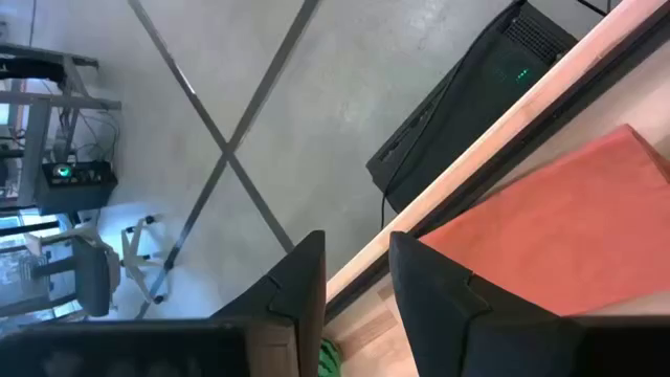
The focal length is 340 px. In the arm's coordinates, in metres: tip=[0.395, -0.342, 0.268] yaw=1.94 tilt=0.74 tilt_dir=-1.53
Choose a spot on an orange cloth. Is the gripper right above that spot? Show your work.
Orange cloth: at (563, 239)
Spot straight below the gripper: (535, 179)
Error right in the picture ~ 0.025 m
Error up in the picture ~ -0.051 m
Picture right, in the arm's axes = (cos(yaw), sin(yaw)) = (cos(1.94), sin(1.94)) = (-0.361, 0.933)
Picture up, in the arm's axes = (-sin(yaw), cos(yaw)) = (-0.933, -0.361)
Move = error right * picture right + error up * picture up = 0.025 * (-0.361, 0.933) + (-0.051) * (-0.933, -0.361) = (0.039, 0.042) m
Goal = tip + move = (0.395, -0.342) + (0.039, 0.042) = (0.434, -0.300) m
Distance to move = sqrt(0.039**2 + 0.042**2) = 0.057 m
Lined up (within 0.02 m)? 0.057 >= 0.02, so no
